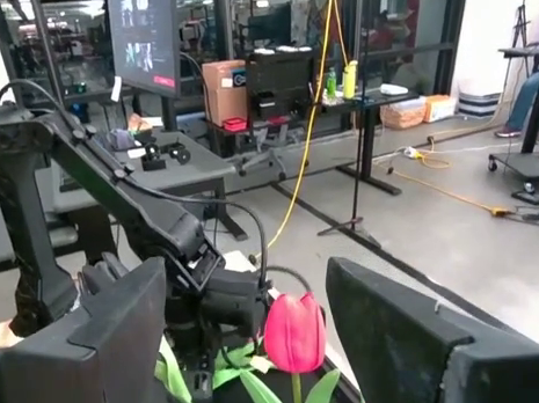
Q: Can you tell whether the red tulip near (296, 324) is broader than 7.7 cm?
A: no
